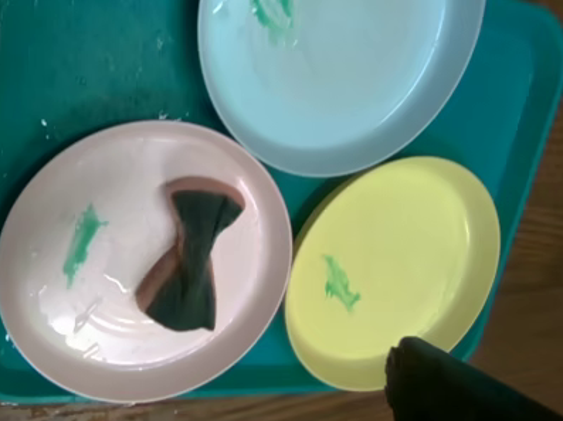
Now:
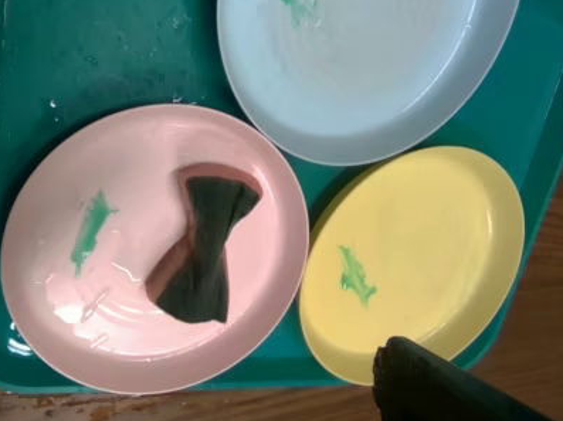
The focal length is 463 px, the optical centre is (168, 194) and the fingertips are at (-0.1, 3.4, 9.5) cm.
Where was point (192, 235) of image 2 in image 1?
[180, 246]
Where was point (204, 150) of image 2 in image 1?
[190, 165]
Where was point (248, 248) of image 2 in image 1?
[234, 258]
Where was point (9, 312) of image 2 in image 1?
[3, 324]
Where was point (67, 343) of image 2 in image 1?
[60, 354]
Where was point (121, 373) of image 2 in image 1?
[113, 382]
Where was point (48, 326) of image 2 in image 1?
[42, 337]
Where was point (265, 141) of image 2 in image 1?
[247, 154]
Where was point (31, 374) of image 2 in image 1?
[25, 385]
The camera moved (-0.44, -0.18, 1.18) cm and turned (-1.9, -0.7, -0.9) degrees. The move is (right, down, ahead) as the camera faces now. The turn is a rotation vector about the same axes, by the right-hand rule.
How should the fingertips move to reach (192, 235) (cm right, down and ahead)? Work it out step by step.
Match in image 1: (180, 246)
Lens distortion: small
Without the rotation = (180, 246) rotated by (1.9, 0.7, 0.9) degrees = (185, 231)
Shift in x = 185 - 192 = -7 px, too small to triangulate
Depth ≈ 27.6 cm
Right of the camera = (x - centre x) * depth / focal length = (192 - 168) * 27.6 / 463 = 1.4 cm
Down from the camera = (y - centre y) * depth / focal length = (235 - 194) * 27.6 / 463 = 2.4 cm
From the fingertips = (right, down, depth) - fingertips = (1.4, 2.4, 27.6) - (-0.1, 3.4, 9.5) = (1.5, -1.0, 18.1) cm
Would the fingertips close on that exact spot? no
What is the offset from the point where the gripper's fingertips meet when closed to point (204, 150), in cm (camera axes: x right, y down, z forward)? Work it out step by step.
Match in image 1: (190, 165)
Lens distortion: small
Without the rotation = (190, 165) rotated by (1.9, 0.7, 0.9) degrees = (196, 150)
Shift in x = 196 - 204 = -8 px, too small to triangulate
Depth ≈ 27.6 cm
Right of the camera = (x - centre x) * depth / focal length = (204 - 168) * 27.6 / 463 = 2.1 cm
Down from the camera = (y - centre y) * depth / focal length = (150 - 194) * 27.6 / 463 = -2.6 cm
From the fingertips = (right, down, depth) - fingertips = (2.1, -2.6, 27.6) - (-0.1, 3.4, 9.5) = (2.2, -6.0, 18.1) cm
Would the fingertips close on that exact spot? no
